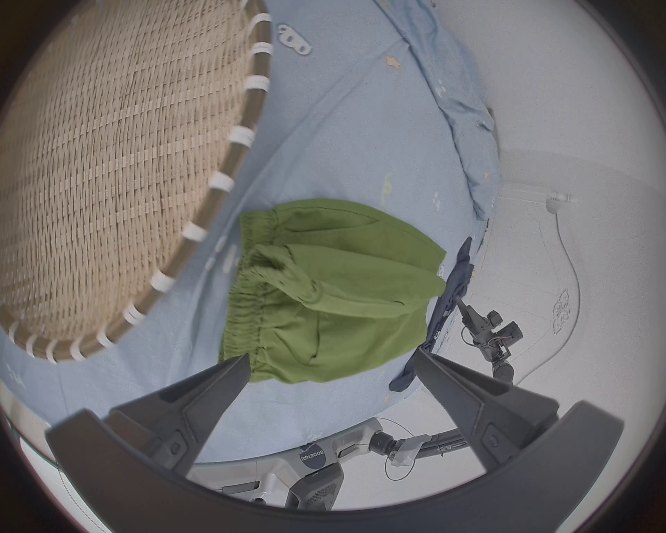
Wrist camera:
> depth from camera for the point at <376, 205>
Its depth is about 254 mm.
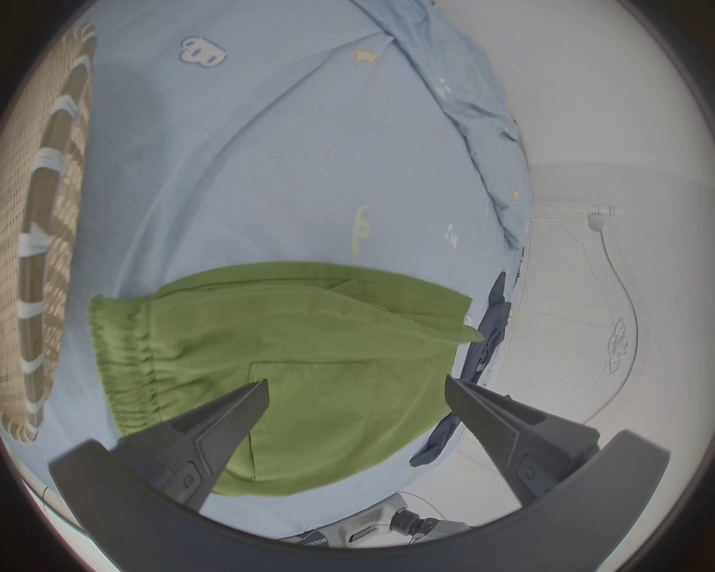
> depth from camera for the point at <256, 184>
Its depth is about 127 mm.
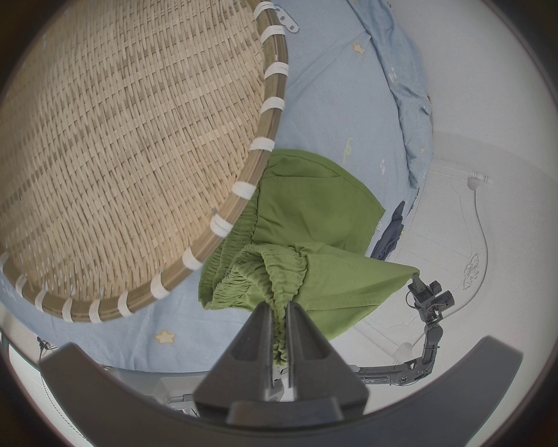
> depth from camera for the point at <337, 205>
Its depth is about 261 mm.
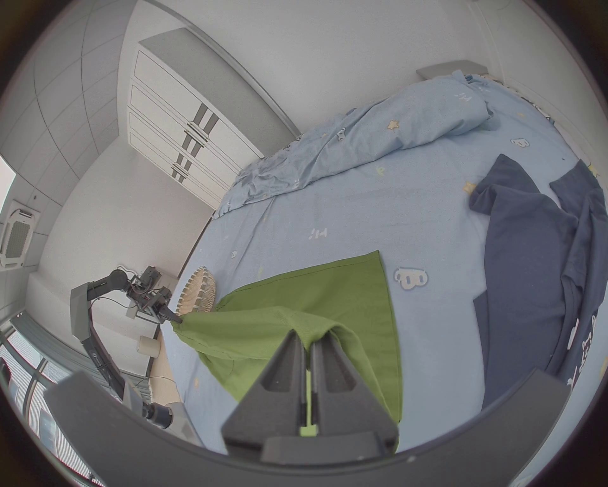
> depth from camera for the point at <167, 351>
Its depth is about 626 mm.
